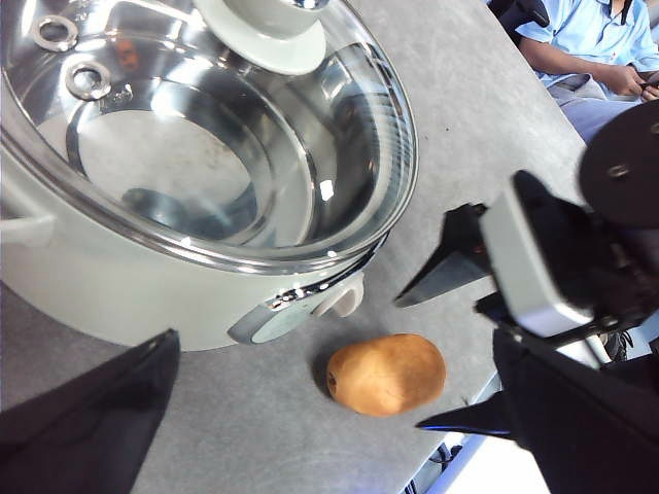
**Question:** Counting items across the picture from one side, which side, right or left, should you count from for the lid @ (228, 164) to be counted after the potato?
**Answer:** right

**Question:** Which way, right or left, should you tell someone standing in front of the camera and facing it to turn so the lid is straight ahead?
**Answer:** right

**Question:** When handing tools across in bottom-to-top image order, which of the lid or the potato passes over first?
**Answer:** the potato

